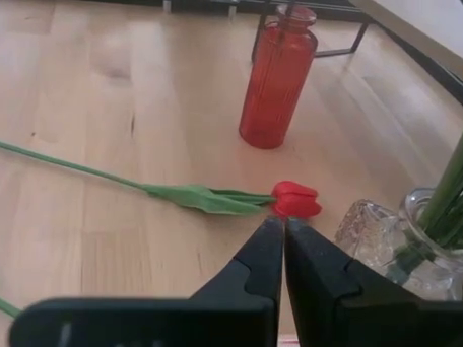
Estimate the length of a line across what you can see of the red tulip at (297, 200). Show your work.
Real size ≈ 4.0 cm
Opposite edges: (275, 198), (318, 202)
Size in pixels = sqrt((318 - 275)^2 + (202 - 198)^2) = 43 px
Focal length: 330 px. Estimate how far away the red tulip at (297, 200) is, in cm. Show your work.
Depth = focal length * real size / size in pixels = 330 * 4.0 / 43 = 30.7 cm
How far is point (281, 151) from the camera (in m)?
0.35
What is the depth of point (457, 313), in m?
0.03
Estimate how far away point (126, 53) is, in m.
0.42
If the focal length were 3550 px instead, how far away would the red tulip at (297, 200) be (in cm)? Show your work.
Depth = focal length * real size / size in pixels = 3550 * 4.0 / 43 = 330.2 cm
